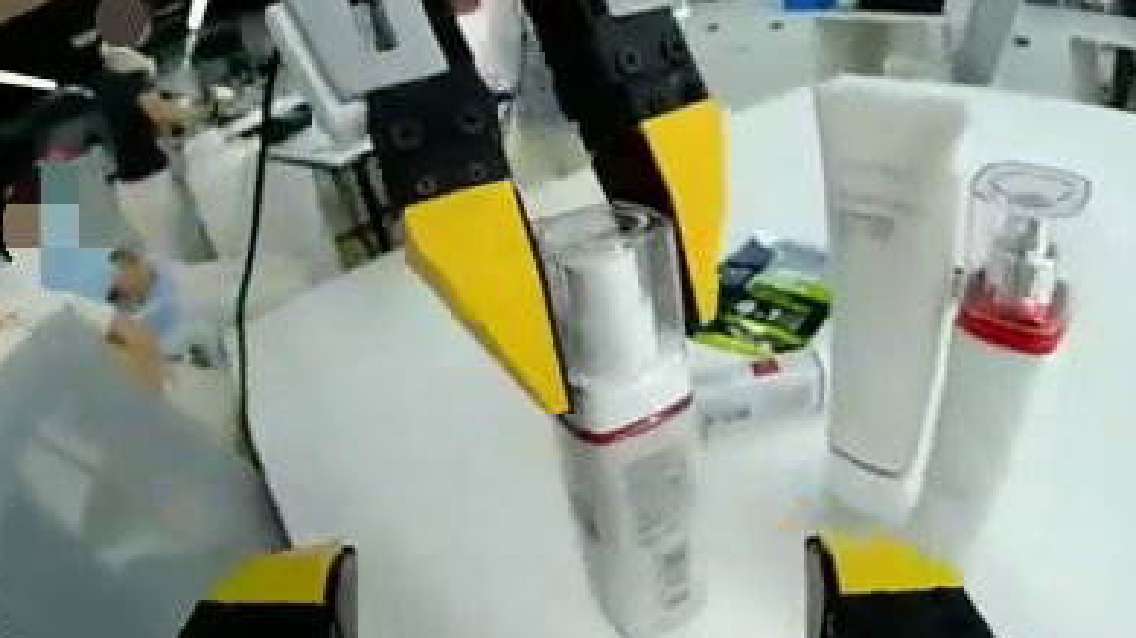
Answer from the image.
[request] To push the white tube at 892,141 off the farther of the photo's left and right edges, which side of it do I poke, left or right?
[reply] right
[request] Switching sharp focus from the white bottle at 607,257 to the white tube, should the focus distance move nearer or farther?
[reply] farther
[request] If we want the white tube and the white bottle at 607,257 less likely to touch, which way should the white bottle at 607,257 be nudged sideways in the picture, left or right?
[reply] left
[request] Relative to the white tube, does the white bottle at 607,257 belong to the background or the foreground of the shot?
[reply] the foreground
